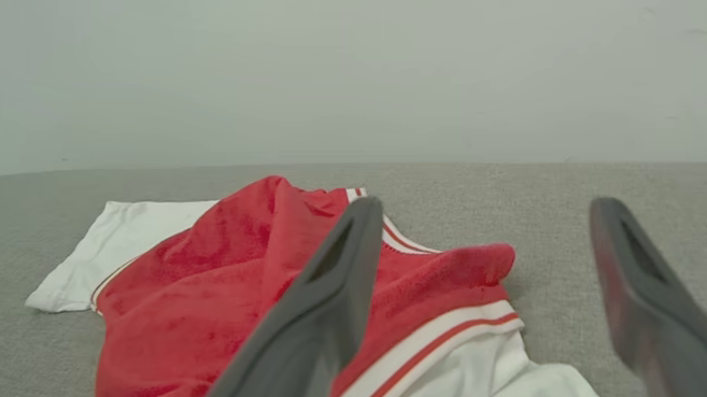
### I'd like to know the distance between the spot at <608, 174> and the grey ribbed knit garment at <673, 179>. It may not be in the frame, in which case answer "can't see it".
can't see it

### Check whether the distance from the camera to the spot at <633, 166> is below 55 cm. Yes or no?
Yes

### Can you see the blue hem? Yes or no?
No

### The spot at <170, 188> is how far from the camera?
Roughly 53.9 cm

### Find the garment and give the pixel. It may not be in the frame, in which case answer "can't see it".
<225, 327>

